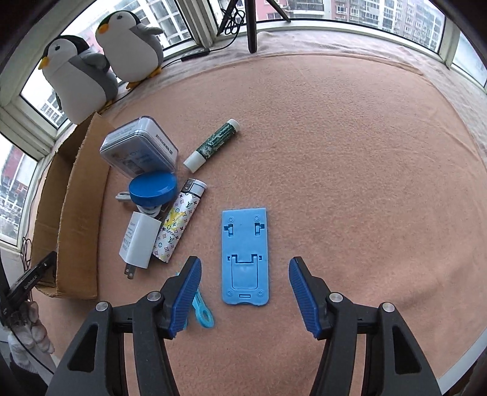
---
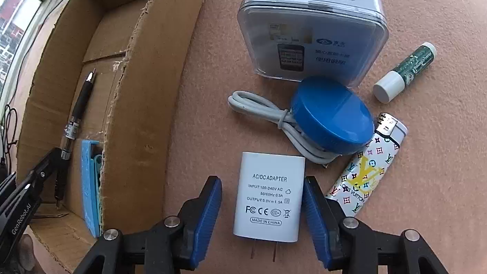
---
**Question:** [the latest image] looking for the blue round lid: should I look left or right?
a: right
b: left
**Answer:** a

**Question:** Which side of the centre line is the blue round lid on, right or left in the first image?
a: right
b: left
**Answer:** b

